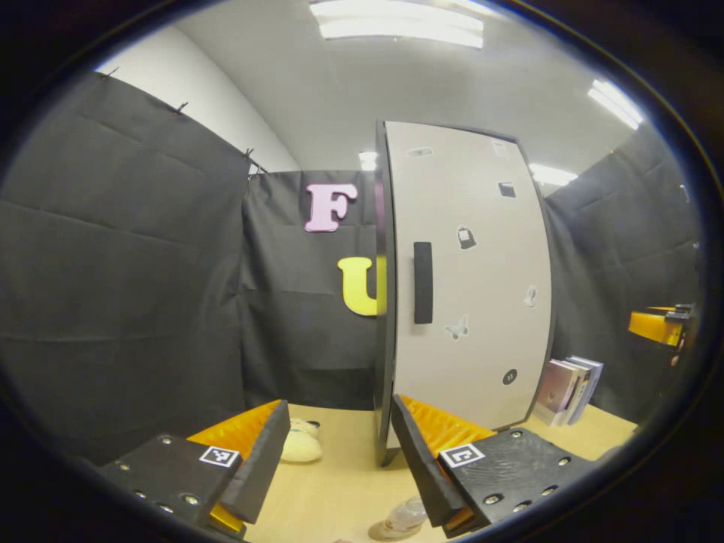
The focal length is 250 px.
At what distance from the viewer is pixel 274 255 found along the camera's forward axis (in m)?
1.20

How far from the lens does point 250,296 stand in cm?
113.7

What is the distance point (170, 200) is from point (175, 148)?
326mm

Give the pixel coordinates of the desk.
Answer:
(336, 491)

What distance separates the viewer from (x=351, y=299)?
1.22 m

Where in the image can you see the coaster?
[382, 531]

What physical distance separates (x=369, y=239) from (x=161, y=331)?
1.17 m

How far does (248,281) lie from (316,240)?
1.453 ft

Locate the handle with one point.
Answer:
(422, 283)

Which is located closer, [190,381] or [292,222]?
[190,381]

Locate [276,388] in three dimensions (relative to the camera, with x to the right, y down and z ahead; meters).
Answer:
(-0.433, 0.699, 1.066)

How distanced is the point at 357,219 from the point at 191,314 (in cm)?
105.6

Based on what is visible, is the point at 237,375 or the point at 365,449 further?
the point at 237,375

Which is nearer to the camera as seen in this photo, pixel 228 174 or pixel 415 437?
pixel 415 437

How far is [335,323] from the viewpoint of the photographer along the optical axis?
3.814 feet

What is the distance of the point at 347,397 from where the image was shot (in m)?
1.08

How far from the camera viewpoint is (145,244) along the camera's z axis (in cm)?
69.8

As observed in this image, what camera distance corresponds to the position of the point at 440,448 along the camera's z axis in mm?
79

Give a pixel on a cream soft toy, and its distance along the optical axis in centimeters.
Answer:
(300, 446), 50.0 centimeters

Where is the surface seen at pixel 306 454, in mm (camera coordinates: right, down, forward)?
(-140, 597, 489)

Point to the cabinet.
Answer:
(382, 301)

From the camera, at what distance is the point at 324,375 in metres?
1.10
